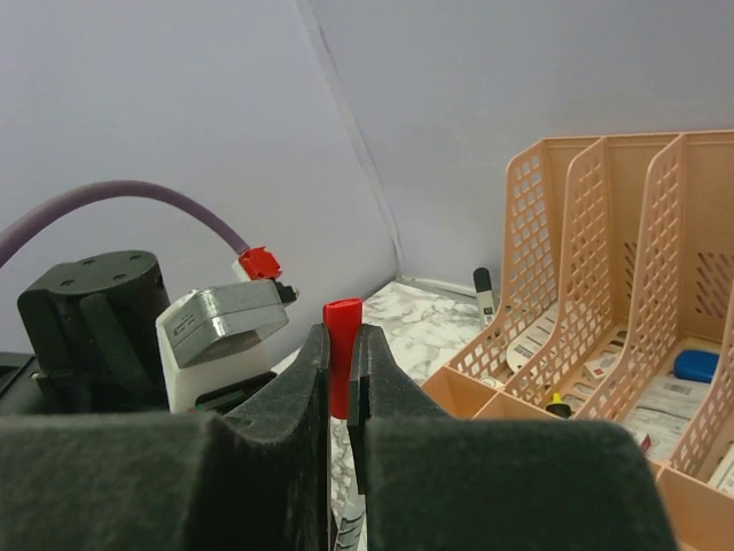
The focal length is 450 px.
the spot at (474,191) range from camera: 72.4 cm
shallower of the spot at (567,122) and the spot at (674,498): The spot at (674,498)
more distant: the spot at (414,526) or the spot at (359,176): The spot at (359,176)
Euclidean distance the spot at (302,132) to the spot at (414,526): 82.9 cm
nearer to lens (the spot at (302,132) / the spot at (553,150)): The spot at (553,150)
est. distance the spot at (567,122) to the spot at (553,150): 3.8 cm
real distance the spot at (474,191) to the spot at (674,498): 48.8 cm
